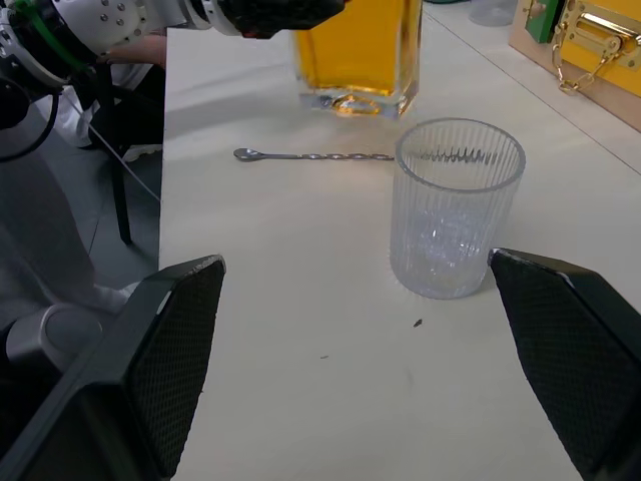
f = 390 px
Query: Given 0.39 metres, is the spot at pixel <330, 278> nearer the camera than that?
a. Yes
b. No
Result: a
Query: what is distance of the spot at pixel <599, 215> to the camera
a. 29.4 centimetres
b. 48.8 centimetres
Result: a
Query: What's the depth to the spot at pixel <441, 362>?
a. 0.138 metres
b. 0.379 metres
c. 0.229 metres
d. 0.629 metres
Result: c
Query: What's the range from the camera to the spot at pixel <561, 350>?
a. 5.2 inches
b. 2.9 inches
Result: b
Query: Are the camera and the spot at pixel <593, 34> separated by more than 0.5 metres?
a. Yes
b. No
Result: b
